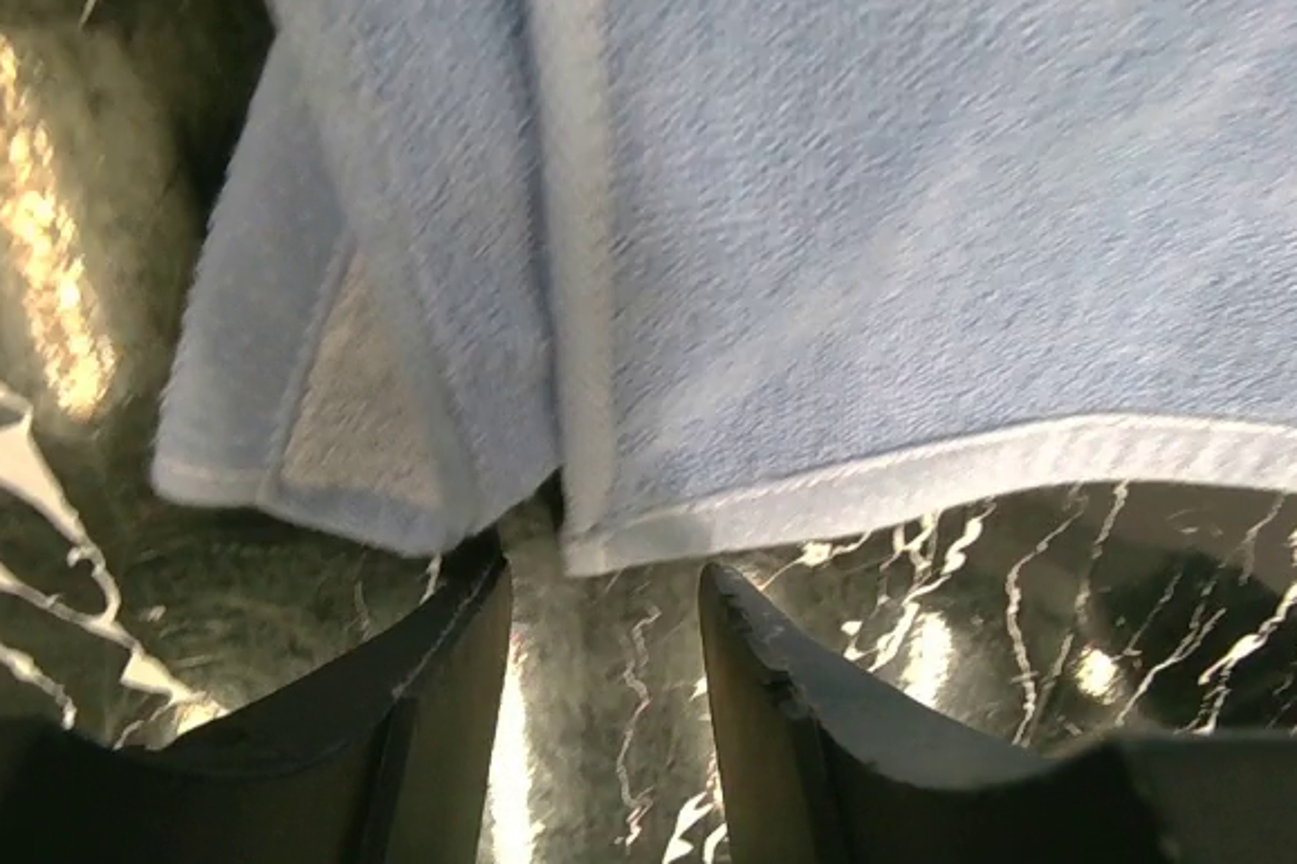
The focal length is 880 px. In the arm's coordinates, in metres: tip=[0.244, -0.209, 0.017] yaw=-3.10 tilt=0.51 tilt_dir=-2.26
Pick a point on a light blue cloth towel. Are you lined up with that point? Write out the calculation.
Light blue cloth towel: pixel (804, 234)
Going straight down, the gripper lands at: (592, 577)
Offset right in the picture ≈ 0.030 m
Offset up in the picture ≈ 0.059 m
Picture right, in the arm's axes = (cos(yaw), sin(yaw)) = (cos(-3.10), sin(-3.10)) = (-0.999, -0.042)
Picture up, in the arm's axes = (-sin(yaw), cos(yaw)) = (0.042, -0.999)
Move = offset right * picture right + offset up * picture up = 0.030 * (-0.999, -0.042) + 0.059 * (0.042, -0.999) = (-0.027, -0.060) m
Target = tip + move = (0.244, -0.209) + (-0.027, -0.060) = (0.217, -0.269) m
Distance to move = sqrt((-0.027)^2 + (-0.060)^2) = 0.066 m
Lined up (within 0.02 m)? 0.066 >= 0.02, so no
